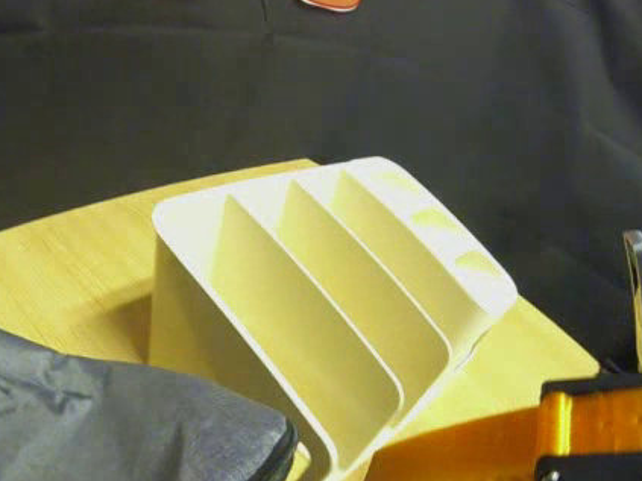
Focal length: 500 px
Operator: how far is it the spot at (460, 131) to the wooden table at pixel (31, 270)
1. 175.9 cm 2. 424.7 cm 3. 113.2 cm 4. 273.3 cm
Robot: 3. 113.2 cm
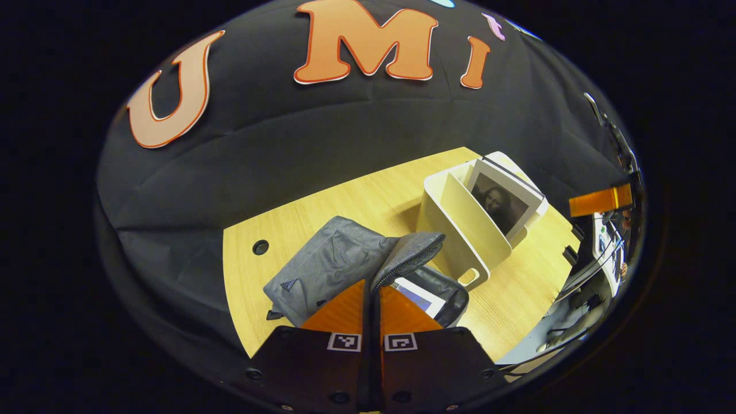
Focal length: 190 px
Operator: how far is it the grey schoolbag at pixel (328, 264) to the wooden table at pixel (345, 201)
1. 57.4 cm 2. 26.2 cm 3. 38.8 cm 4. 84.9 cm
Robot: 2. 26.2 cm
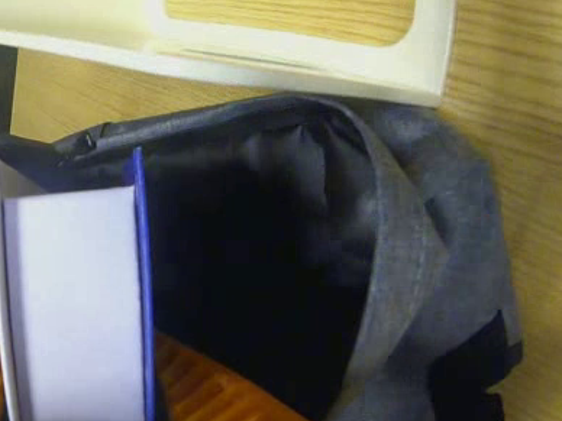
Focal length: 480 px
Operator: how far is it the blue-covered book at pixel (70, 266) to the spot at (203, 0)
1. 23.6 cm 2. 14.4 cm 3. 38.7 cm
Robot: 1. 23.6 cm
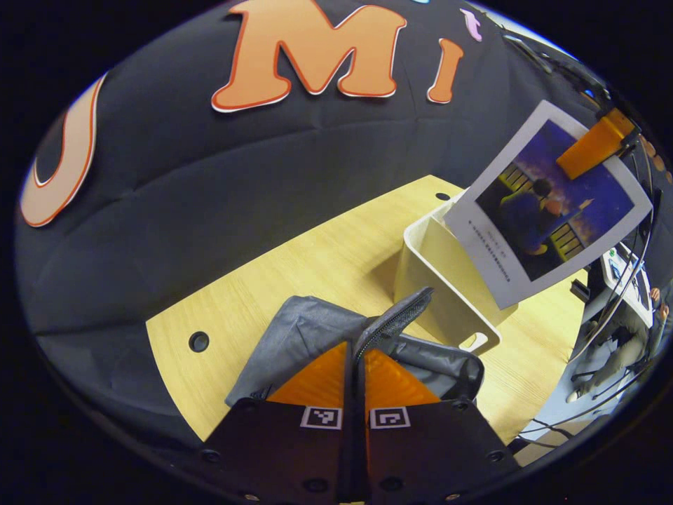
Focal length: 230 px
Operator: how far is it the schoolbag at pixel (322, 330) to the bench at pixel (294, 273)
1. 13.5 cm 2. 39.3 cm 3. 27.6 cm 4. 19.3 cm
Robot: 4. 19.3 cm
